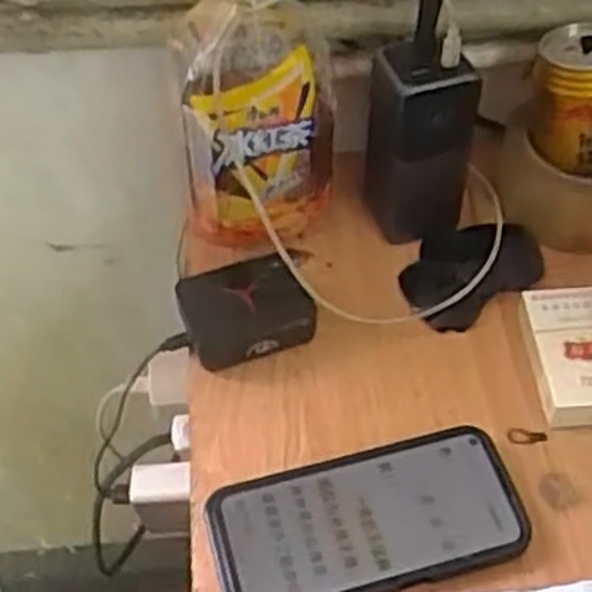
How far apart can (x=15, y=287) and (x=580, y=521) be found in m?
0.516

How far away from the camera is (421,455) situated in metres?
0.532

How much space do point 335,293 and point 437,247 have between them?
0.078m

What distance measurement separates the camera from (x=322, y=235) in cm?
65.4

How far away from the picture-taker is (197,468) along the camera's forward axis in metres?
0.542

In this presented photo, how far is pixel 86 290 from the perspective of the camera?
0.845m

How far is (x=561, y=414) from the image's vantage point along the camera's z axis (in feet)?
1.805

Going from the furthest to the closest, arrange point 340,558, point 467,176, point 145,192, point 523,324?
point 145,192 → point 467,176 → point 523,324 → point 340,558

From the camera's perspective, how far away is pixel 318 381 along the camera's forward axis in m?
0.581

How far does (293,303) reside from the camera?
0.594m

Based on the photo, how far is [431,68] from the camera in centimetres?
57.4

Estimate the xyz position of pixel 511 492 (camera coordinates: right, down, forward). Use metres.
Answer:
(0.119, 0.109, 0.519)

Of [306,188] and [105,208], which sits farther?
[105,208]

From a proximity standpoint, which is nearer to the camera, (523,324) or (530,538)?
(530,538)

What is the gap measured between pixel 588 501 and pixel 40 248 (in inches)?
19.07

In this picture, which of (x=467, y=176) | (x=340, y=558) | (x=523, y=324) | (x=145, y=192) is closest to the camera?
(x=340, y=558)

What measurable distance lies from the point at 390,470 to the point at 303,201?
0.195m

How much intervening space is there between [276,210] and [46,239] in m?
0.254

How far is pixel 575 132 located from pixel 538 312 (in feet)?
0.388

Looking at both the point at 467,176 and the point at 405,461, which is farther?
the point at 467,176

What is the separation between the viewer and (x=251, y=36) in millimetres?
606

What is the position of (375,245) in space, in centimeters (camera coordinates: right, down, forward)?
(5.5, -3.4, 65.0)

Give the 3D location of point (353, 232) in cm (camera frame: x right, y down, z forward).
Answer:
(4.0, -4.3, 65.5)
